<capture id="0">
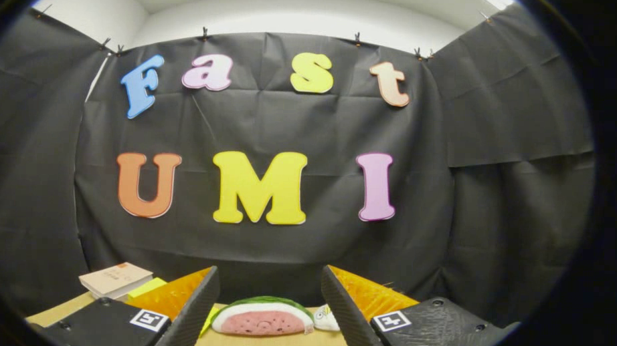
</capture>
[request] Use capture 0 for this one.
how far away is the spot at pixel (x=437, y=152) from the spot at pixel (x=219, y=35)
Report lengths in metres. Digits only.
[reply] 1.232
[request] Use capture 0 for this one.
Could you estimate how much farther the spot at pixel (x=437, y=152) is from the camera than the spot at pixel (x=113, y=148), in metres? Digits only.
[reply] 0.246
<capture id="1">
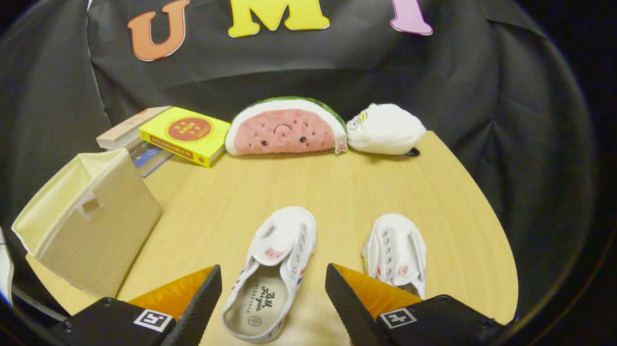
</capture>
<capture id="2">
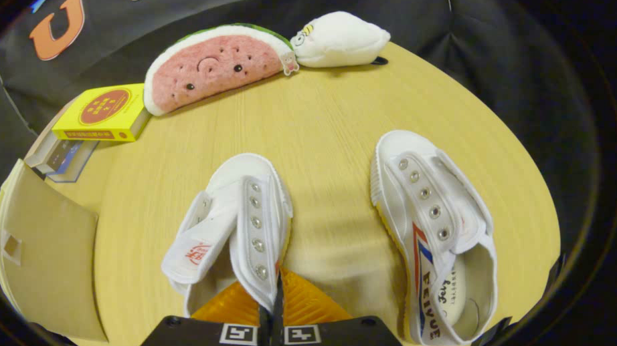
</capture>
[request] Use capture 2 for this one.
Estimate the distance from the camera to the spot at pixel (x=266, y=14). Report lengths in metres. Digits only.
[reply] 0.416
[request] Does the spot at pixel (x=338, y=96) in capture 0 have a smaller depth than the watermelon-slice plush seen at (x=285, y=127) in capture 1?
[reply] No
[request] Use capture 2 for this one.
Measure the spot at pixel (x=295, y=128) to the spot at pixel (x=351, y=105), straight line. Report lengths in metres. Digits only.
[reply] 0.098
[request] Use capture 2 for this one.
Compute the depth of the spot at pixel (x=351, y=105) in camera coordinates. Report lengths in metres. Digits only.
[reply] 0.301
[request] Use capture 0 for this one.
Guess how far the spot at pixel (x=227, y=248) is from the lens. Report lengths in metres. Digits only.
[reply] 0.691
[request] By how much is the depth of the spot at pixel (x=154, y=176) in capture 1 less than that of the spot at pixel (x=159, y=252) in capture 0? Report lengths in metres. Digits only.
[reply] 0.156
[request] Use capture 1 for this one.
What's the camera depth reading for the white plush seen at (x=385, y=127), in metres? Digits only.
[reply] 0.453
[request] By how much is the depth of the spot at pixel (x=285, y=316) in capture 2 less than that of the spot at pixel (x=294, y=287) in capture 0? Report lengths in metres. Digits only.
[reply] 0.628
